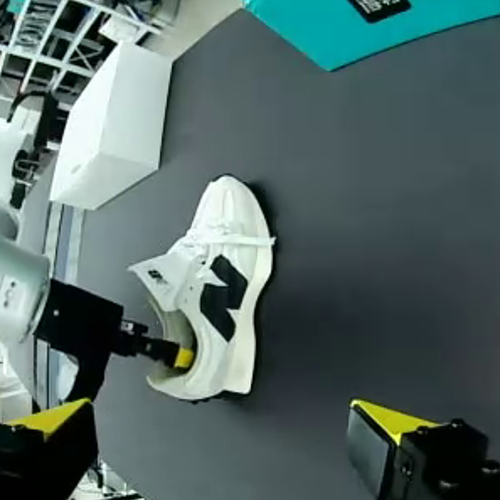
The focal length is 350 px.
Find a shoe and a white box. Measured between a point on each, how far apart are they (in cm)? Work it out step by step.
Shoe: at (204, 285), depth ≈ 40.3 cm
White box: at (110, 148), depth ≈ 62.2 cm
Difference in the image plane ≈ 32.1 cm
Depth difference = 62.2 - 40.3 = 21.9 cm
Distance = sqrt(difference in the image plane^2 + depth difference^2) = sqrt(32.1^2 + 21.9^2) = 38.9 cm
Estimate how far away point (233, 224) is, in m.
0.42
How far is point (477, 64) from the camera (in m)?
0.24
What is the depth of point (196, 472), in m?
0.50
